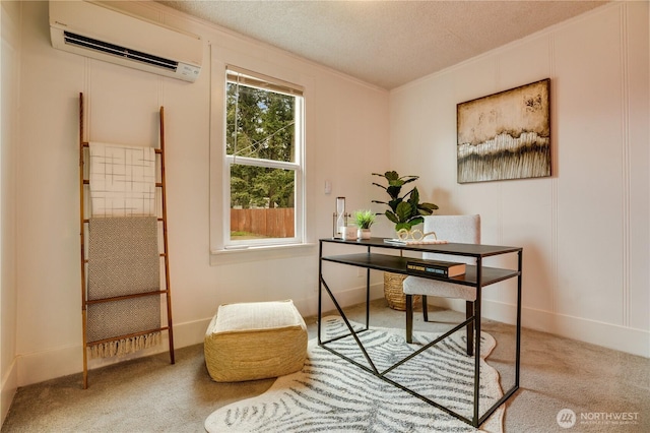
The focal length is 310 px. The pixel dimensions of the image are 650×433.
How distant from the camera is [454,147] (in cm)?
327

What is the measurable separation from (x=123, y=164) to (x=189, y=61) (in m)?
0.86

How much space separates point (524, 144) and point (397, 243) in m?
1.73

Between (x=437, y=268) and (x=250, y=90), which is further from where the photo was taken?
(x=250, y=90)

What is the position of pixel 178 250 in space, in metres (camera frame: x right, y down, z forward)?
(-1.12, 0.26, 2.38)

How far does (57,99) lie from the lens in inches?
76.8

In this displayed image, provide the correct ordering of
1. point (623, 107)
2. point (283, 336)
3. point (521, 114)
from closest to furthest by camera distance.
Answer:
point (283, 336) < point (623, 107) < point (521, 114)

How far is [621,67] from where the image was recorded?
227cm

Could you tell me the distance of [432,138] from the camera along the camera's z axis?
347 centimetres

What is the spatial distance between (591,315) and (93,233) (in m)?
3.59

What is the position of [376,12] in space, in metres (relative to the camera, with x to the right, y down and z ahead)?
(0.39, -1.53, 2.34)

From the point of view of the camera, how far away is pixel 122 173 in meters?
2.06

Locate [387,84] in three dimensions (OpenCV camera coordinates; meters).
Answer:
(0.75, -1.57, 3.73)

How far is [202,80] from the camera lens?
2492 mm

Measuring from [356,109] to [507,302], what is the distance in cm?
250

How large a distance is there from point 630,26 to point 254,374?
11.4 feet

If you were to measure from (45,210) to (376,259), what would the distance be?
2.11 metres

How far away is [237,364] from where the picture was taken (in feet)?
5.99

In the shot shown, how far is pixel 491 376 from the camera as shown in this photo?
1.86 meters

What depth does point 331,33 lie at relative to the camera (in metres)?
2.62

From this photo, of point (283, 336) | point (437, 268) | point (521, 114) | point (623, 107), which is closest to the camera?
point (437, 268)

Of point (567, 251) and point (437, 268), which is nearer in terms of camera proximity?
point (437, 268)
